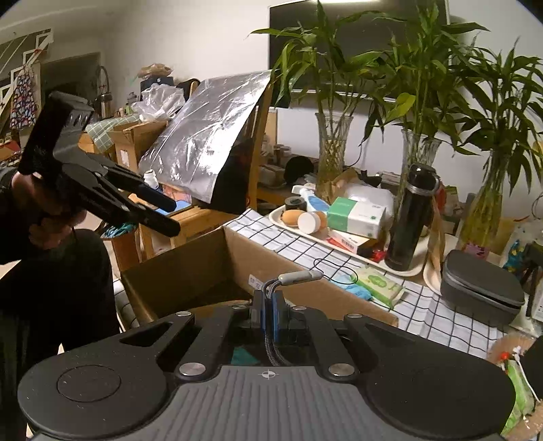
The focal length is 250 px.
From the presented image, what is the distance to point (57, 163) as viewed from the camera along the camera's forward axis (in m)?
0.176

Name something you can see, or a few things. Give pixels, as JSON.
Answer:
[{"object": "grey braided cable", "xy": [270, 340]}]

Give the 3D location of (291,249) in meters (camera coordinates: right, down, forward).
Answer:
(0.055, 0.032, 0.608)

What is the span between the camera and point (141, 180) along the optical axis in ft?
0.939

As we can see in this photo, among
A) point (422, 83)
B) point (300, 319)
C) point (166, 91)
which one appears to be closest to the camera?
point (300, 319)

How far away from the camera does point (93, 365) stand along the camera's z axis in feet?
0.158

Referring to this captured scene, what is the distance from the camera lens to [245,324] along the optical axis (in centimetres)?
9.3

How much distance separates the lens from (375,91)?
55.2 centimetres

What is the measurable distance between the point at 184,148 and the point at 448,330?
38.68 inches

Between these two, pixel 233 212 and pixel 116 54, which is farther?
pixel 116 54

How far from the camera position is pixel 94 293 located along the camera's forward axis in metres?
0.357

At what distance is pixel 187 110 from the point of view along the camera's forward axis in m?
1.002

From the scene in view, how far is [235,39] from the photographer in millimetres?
1261

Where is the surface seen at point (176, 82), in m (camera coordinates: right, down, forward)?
(-0.765, -1.283, 1.748)

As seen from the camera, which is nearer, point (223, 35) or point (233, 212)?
point (233, 212)

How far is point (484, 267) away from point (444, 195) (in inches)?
18.21

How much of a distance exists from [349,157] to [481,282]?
99.7 centimetres

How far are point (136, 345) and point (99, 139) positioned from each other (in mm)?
1604
